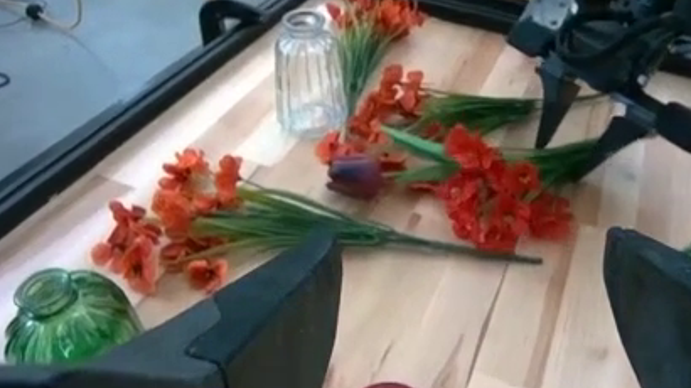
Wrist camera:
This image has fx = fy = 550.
**Measure the width of the dark purple tulip bud from the image. [centimeters] Reply in plain English.**
Roughly 4.4 centimeters.

